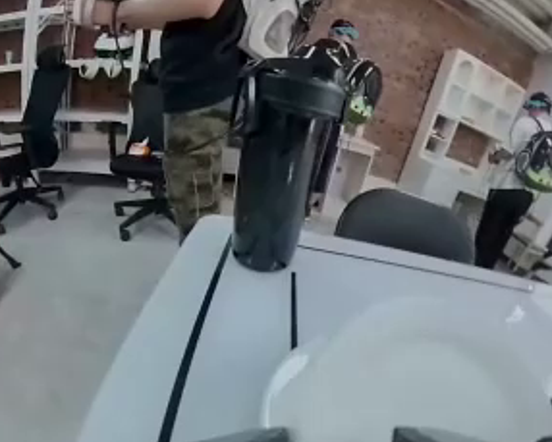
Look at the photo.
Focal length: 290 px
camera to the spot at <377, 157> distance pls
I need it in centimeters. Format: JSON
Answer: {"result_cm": 313}
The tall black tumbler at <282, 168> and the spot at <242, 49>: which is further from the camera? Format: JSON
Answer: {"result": "spot at <242, 49>"}
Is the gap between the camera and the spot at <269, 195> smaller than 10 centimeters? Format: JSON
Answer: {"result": false}
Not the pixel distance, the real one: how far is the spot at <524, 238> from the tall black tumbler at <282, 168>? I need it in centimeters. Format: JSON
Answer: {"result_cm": 317}
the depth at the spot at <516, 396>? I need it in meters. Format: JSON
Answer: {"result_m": 0.11}
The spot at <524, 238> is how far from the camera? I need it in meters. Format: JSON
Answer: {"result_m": 2.28}
